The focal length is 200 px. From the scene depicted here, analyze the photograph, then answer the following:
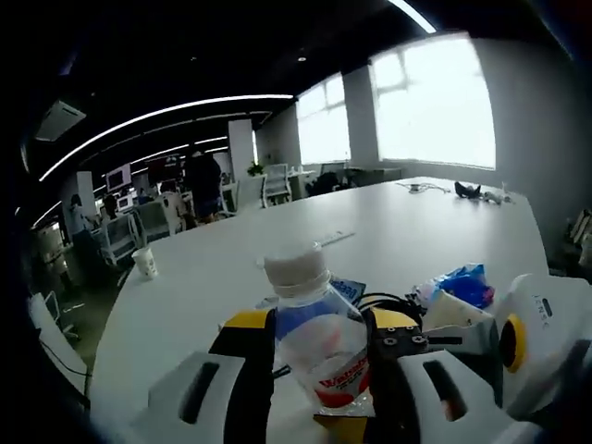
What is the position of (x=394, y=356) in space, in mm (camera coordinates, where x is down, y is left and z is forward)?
(51, -31, 61)

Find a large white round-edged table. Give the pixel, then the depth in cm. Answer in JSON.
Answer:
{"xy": [215, 268], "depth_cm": 45.1}

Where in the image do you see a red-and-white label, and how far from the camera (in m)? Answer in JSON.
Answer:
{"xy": [344, 385], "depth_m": 0.090}

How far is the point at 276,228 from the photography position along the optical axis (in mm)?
705

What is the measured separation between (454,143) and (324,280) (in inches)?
99.40

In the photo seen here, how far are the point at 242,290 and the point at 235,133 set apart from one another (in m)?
5.63

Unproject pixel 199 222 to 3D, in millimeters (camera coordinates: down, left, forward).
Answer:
(-66, 1491, 2209)

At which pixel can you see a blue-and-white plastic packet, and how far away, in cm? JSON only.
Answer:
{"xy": [458, 282], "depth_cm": 25.3}

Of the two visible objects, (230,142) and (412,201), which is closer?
(412,201)

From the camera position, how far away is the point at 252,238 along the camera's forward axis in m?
0.63

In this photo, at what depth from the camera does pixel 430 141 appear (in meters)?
1.99

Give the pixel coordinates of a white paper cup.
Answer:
[144,263]

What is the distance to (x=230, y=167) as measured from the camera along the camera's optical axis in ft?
16.64

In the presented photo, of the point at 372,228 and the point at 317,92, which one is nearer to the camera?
the point at 372,228

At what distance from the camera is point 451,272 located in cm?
31.6

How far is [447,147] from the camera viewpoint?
1831 mm

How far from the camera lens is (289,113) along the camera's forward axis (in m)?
4.43

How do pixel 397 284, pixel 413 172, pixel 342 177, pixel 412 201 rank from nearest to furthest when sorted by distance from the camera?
pixel 397 284 < pixel 412 201 < pixel 413 172 < pixel 342 177

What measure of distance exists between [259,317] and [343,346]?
0.151 ft

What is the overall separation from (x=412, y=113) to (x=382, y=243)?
2.48 metres

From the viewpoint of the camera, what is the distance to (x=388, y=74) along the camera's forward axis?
2067mm
